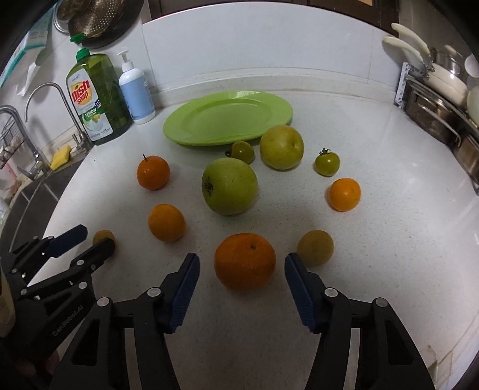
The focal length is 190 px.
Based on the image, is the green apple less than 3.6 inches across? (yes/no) Yes.
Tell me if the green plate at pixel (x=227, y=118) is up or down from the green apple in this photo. Up.
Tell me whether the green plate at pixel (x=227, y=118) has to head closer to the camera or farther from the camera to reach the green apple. Closer.
